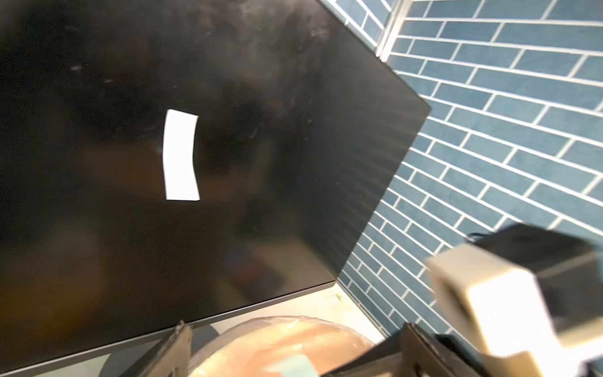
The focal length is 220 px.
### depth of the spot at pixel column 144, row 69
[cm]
14.0 cm

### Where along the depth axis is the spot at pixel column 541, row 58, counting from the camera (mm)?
450 mm

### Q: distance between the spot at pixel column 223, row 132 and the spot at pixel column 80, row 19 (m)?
0.093 m

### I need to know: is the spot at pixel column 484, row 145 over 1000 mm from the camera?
no

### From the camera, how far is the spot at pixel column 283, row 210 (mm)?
270 mm

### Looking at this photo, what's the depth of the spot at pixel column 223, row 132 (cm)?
18.6 cm

